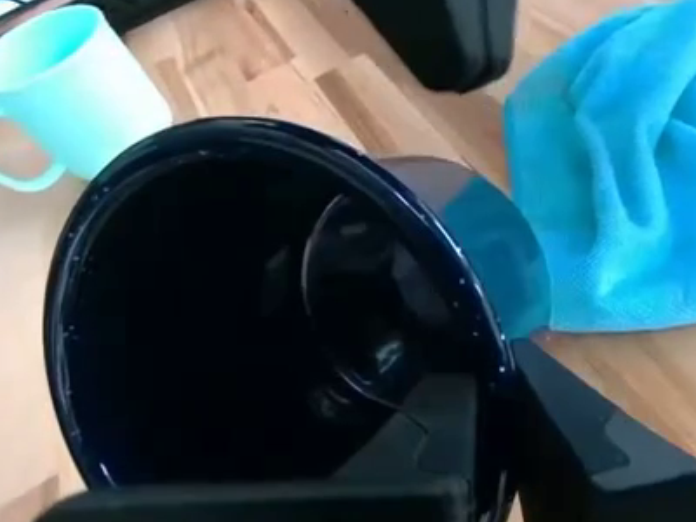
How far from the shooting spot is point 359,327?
0.522 ft

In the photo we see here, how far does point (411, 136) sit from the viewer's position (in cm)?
36.5

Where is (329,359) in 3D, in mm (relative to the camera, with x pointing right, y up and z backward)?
(-4, -28, -162)

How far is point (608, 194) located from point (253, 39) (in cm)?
36.4

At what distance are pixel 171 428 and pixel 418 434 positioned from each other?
0.093 metres

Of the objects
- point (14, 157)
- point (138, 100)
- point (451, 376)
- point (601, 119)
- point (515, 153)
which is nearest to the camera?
point (451, 376)

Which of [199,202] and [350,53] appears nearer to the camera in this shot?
[199,202]

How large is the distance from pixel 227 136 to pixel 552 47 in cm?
33.3

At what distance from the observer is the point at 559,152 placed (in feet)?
1.001

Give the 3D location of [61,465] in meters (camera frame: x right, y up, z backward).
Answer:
(-0.142, -0.103, -0.309)

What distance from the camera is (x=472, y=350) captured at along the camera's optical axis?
0.294 feet

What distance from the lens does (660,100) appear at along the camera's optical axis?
26.4 cm

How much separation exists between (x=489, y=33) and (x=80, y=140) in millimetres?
368

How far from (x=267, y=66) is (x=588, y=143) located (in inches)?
11.40

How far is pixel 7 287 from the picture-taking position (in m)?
0.412

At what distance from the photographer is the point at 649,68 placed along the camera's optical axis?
0.279 metres

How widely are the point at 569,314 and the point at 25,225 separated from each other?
0.392 metres

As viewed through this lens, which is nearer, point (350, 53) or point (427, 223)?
point (427, 223)

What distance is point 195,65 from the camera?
1.681ft

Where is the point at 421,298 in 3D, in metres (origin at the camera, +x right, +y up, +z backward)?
(0.020, -0.010, -0.150)

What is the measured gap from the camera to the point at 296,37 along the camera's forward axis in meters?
0.487

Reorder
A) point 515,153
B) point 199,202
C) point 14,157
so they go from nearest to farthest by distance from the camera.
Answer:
1. point 199,202
2. point 515,153
3. point 14,157

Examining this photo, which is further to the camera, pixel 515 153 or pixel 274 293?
pixel 515 153
